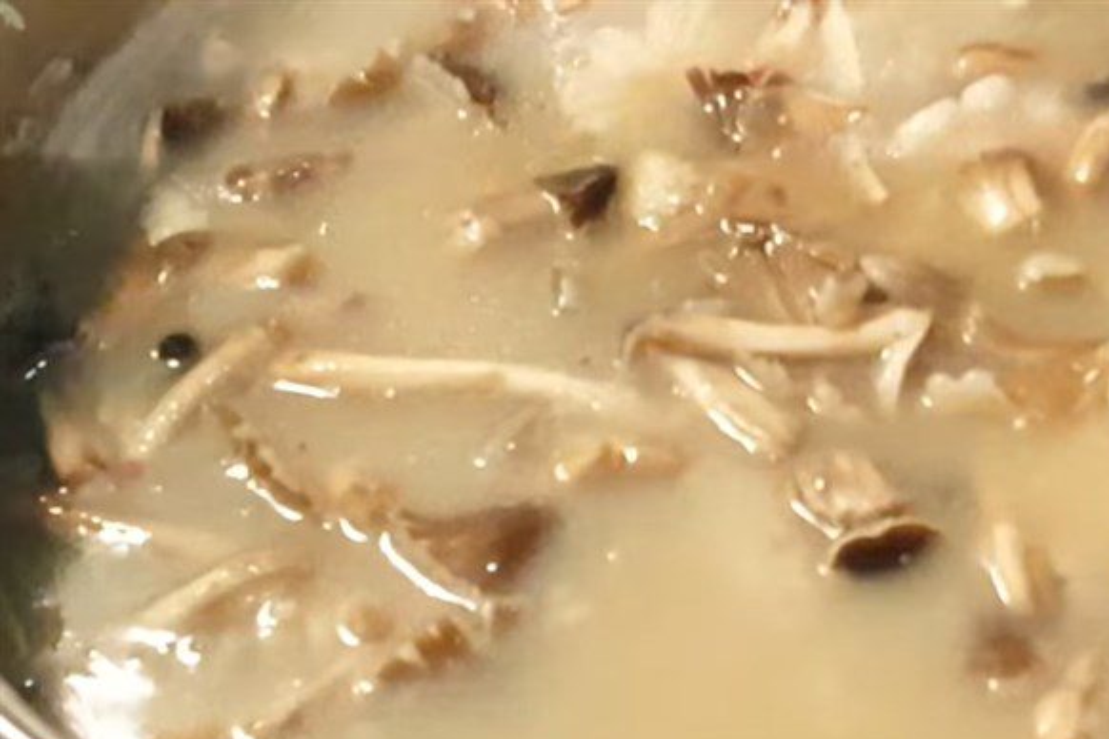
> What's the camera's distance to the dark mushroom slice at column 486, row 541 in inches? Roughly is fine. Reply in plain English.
Its depth is about 20in.
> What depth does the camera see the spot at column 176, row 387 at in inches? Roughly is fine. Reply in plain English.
The camera is 22in from the spot at column 176, row 387.
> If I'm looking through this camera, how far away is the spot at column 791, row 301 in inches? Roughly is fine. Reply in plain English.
Somewhere near 21in.
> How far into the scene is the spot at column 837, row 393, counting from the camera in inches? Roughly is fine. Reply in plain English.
It's roughly 21in from the lens.
